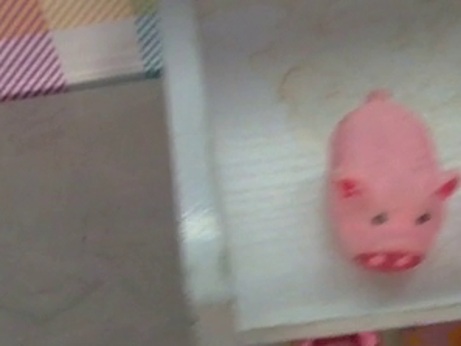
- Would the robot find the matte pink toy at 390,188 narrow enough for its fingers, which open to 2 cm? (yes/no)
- No.
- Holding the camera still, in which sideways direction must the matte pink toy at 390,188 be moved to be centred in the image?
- Left.
